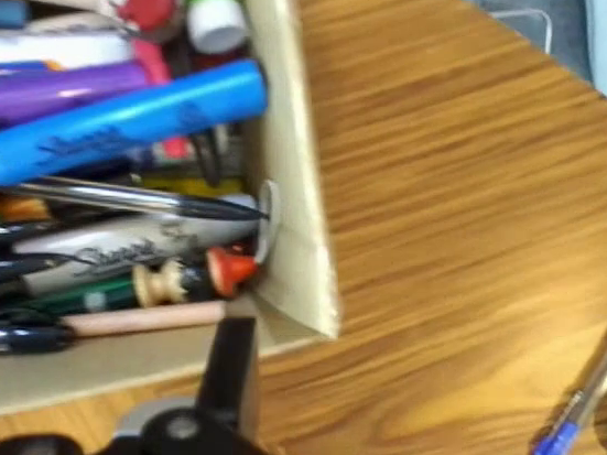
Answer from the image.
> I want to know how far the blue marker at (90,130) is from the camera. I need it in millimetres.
262
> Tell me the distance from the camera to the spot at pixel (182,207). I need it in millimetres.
280
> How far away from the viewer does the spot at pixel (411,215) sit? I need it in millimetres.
364
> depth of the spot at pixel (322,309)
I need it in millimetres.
257
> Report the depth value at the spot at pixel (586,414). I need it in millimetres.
392
